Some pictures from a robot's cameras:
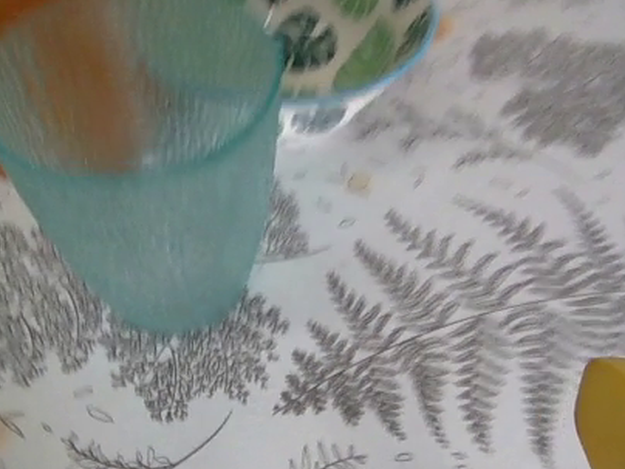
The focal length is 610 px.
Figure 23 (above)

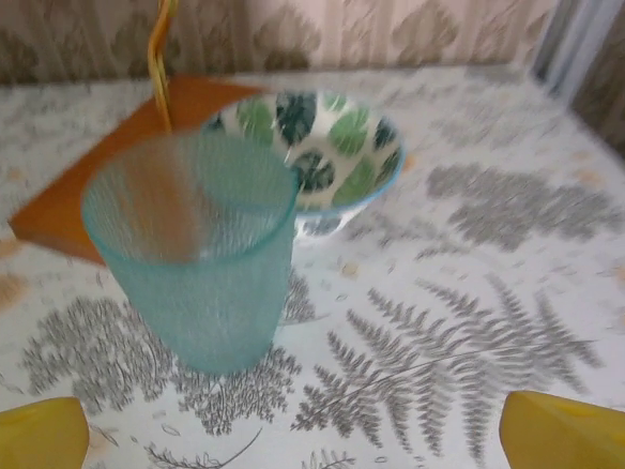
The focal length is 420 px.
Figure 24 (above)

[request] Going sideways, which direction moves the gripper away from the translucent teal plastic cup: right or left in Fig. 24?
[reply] Right.
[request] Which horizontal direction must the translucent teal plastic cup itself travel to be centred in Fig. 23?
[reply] Right.
